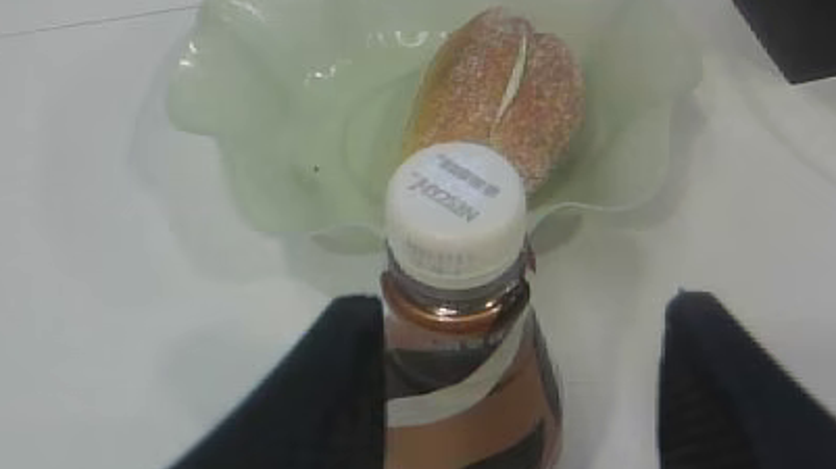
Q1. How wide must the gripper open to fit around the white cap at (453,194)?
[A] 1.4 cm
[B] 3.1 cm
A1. B

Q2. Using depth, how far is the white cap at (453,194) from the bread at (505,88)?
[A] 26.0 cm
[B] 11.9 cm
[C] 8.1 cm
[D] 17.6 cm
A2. D

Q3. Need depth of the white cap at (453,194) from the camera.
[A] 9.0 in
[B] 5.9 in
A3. A

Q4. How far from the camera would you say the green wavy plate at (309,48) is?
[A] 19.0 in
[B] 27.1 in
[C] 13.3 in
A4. A

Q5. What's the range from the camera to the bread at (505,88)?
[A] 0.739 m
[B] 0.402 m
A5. B

